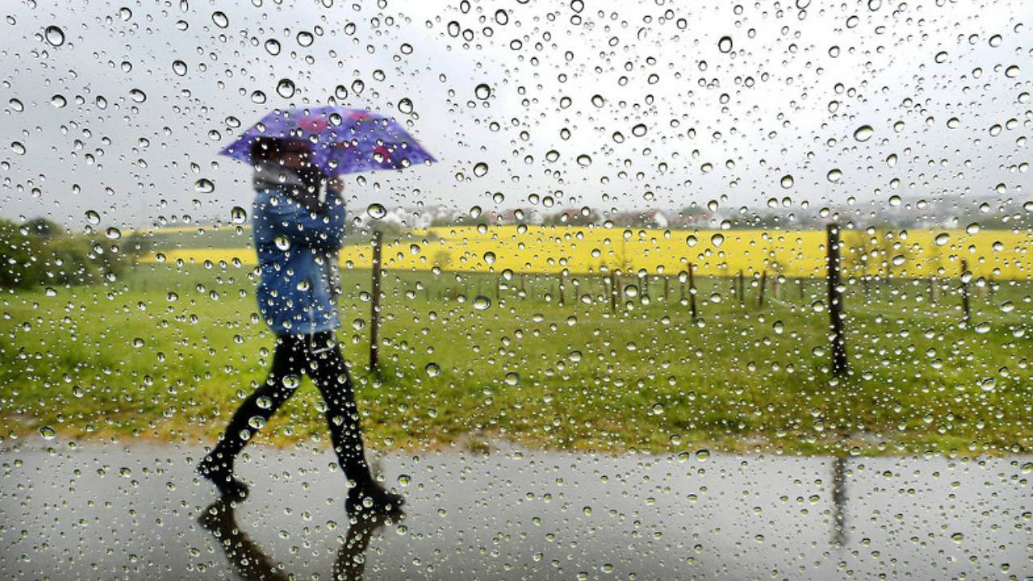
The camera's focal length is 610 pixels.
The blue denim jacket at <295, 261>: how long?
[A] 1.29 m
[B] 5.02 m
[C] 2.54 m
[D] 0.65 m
D
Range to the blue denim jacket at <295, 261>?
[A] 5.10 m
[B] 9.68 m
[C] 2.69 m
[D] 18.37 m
C
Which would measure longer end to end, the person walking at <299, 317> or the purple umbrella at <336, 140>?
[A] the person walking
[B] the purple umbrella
A
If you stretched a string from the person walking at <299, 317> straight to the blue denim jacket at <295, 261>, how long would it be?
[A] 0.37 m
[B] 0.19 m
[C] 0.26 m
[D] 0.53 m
C
